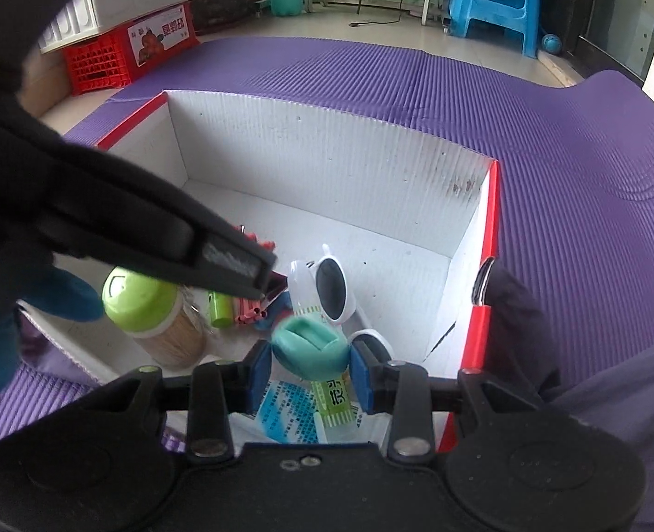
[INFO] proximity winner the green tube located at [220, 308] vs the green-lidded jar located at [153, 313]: green-lidded jar
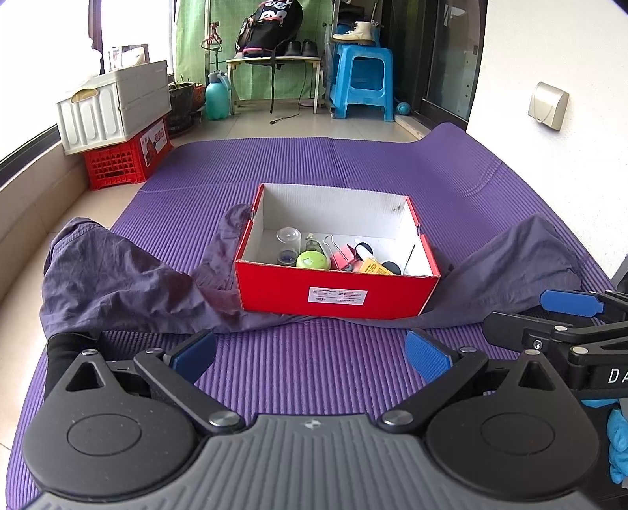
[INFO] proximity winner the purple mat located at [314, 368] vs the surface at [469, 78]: purple mat located at [314, 368]
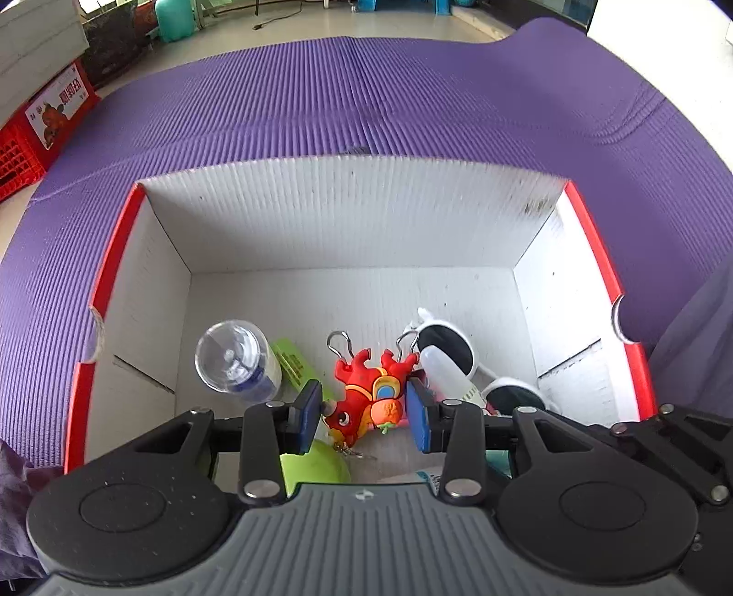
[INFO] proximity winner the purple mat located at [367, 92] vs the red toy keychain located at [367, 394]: red toy keychain
